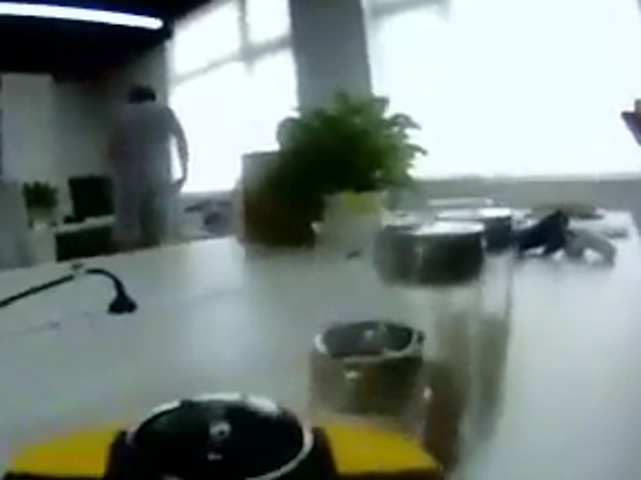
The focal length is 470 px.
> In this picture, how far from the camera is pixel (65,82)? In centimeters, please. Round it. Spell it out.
five hundred four centimetres
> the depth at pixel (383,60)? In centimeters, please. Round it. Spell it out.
two hundred ninety-four centimetres
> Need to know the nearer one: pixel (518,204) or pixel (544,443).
pixel (544,443)
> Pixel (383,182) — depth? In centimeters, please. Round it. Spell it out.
one hundred ten centimetres
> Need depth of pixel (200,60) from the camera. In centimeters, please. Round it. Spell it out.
four hundred twenty-four centimetres
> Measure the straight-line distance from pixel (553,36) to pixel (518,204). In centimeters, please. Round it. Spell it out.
ninety-seven centimetres
